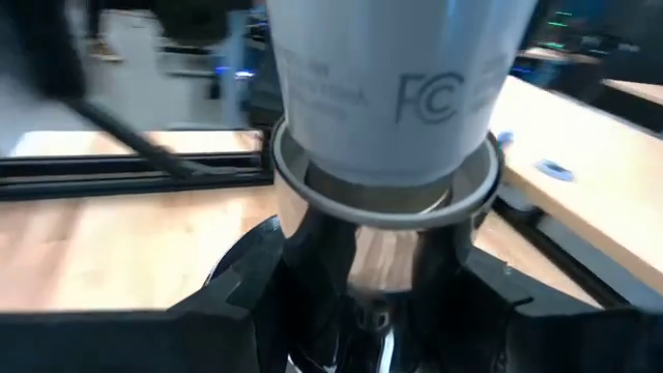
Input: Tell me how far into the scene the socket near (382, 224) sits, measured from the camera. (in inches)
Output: 2.3
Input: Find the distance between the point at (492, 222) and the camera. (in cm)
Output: 56.0
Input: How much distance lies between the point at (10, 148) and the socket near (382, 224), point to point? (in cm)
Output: 60.9
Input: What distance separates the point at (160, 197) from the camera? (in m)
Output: 0.458
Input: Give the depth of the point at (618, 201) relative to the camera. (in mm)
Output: 560
